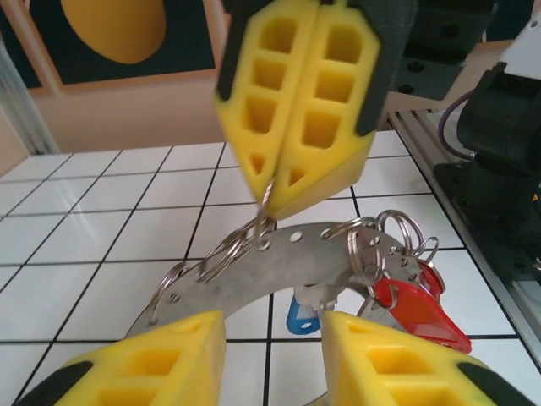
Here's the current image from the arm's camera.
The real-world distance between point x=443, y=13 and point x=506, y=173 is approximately 11.0 in.
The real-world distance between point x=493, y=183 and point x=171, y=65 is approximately 21.6 in.
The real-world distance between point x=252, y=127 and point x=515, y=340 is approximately 11.1 in.
